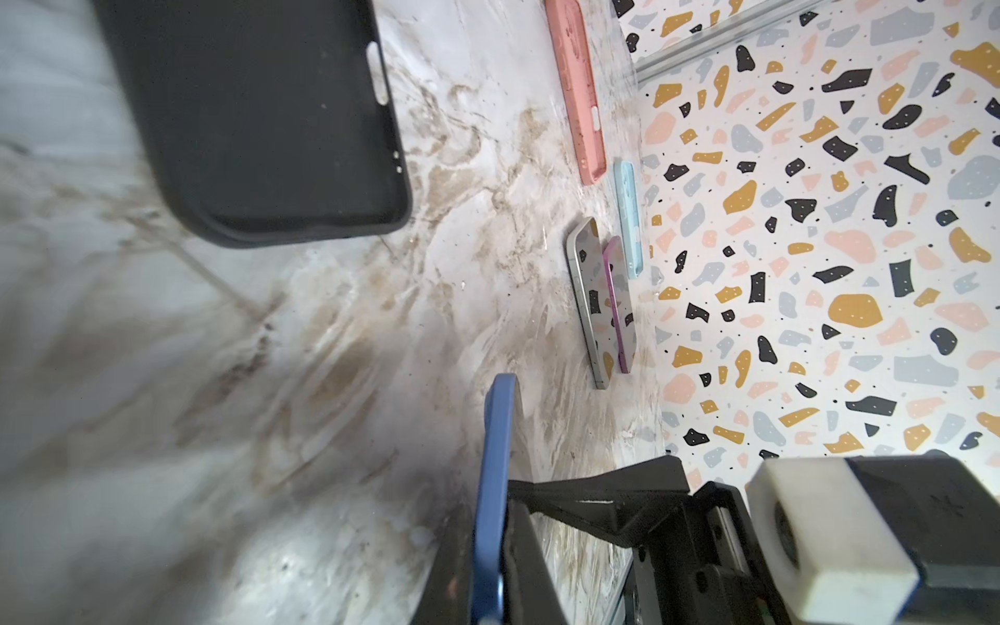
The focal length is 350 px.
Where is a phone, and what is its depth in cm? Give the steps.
Location: (585, 257)
Endpoints: (579, 226), (609, 380)
Apparent span = √((609 − 579)² + (380 − 226)²) = 157 px
Actual span ≈ 14.6 cm
Depth = focal length × actual span / apparent span = 350 × 14.6 / 157 = 32.5 cm
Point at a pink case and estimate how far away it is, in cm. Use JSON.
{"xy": [567, 29], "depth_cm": 32.3}
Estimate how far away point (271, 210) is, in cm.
9.9
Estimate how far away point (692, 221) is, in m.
0.691
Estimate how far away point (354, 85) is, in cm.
12.6
